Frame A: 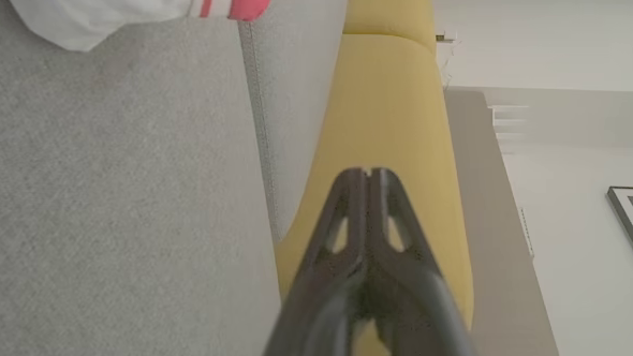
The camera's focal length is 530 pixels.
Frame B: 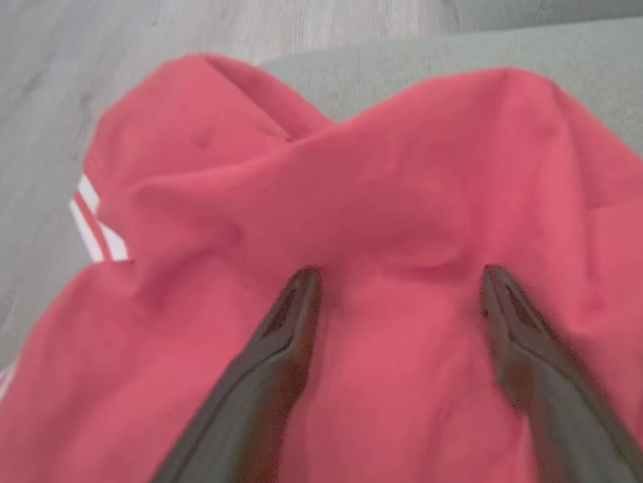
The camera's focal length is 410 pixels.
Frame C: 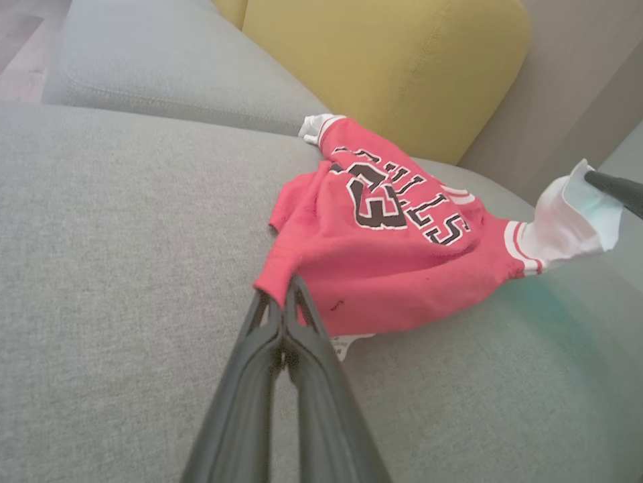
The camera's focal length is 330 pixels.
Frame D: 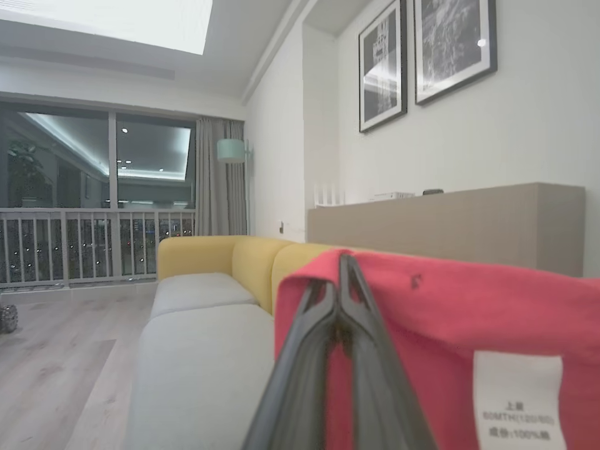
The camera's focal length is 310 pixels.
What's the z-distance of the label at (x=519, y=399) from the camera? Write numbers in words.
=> nine centimetres
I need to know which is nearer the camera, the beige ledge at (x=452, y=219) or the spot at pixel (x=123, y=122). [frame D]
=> the beige ledge at (x=452, y=219)
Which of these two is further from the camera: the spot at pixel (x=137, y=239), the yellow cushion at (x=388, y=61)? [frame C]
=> the yellow cushion at (x=388, y=61)
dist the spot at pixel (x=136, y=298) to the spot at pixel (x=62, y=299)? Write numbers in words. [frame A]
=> six centimetres
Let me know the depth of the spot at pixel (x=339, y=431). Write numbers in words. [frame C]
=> six centimetres
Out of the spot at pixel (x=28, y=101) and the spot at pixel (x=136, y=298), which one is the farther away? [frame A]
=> the spot at pixel (x=136, y=298)
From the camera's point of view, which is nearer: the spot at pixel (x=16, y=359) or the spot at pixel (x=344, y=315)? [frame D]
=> the spot at pixel (x=344, y=315)
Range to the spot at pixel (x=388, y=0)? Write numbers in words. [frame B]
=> eighty-eight centimetres
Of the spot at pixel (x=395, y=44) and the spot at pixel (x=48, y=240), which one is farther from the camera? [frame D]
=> the spot at pixel (x=48, y=240)
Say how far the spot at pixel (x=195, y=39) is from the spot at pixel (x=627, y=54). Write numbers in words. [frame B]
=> ninety-five centimetres
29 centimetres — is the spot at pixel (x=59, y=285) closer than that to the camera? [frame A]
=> yes
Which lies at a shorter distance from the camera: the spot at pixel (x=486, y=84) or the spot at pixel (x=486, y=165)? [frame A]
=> the spot at pixel (x=486, y=165)
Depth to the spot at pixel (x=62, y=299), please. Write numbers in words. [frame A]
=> twenty-two centimetres
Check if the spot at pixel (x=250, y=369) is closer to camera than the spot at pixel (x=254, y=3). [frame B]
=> yes
